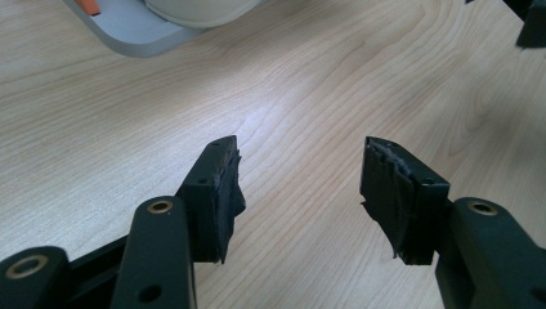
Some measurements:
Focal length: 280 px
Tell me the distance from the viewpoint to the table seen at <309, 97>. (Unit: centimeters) 21.5
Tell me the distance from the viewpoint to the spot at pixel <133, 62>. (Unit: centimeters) 17.4
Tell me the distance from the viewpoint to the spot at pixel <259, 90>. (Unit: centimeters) 20.0
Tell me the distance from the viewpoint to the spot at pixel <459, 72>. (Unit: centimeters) 30.7
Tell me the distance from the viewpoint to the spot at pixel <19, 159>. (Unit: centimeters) 13.4
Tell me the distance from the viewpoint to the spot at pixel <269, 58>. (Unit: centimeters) 21.5
